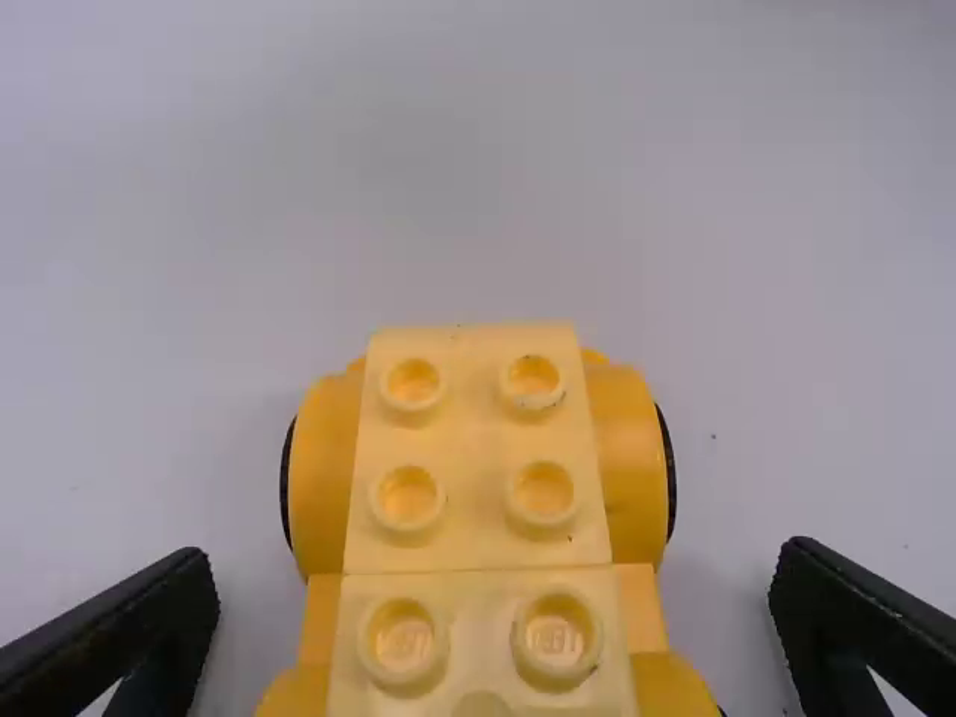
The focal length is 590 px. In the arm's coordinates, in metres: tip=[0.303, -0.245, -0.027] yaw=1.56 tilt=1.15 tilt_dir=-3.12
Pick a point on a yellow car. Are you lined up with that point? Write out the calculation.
Yellow car: at (478, 447)
Spot straight below the gripper: (493, 575)
Offset right in the image ≈ 0.000 m
Offset up in the image ≈ 0.006 m
Image right, in the arm's axes = (cos(yaw), sin(yaw)) = (cos(1.56), sin(1.56)) = (0.011, 1.000)
Image up, in the arm's axes = (-sin(yaw), cos(yaw)) = (-1.000, 0.011)
Move = offset right * image right + offset up * image up = 0.000 * (0.011, 1.000) + 0.006 * (-1.000, 0.011) = (-0.006, 0.000) m
Goal = tip + move = (0.303, -0.245) + (-0.006, 0.000) = (0.297, -0.245) m
Distance to move = sqrt((-0.006)^2 + 0.000^2) = 0.006 m
Lined up (within 0.02 m)? 0.006 < 0.02, so yes
